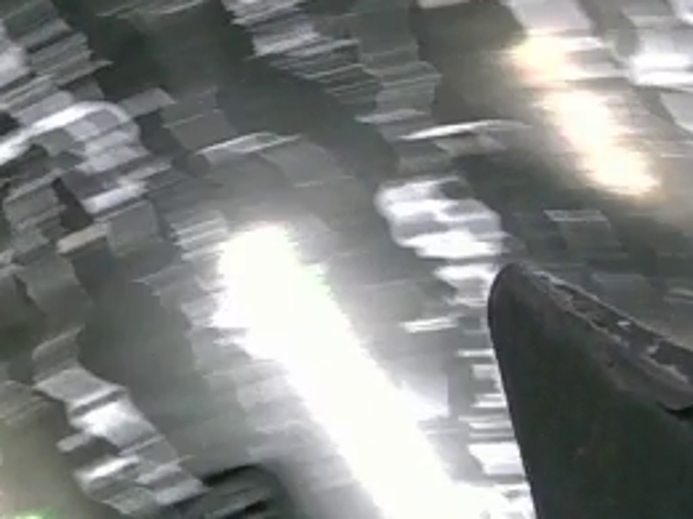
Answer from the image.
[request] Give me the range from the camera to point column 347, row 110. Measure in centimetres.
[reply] roughly 44.2 centimetres
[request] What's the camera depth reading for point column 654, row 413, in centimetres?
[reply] roughly 10.4 centimetres
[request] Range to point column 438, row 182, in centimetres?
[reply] roughly 45.1 centimetres
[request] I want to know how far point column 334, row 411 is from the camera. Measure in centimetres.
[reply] roughly 43.5 centimetres
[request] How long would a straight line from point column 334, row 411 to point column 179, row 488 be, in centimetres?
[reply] roughly 7.0 centimetres
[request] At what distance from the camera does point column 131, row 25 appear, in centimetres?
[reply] roughly 42.0 centimetres
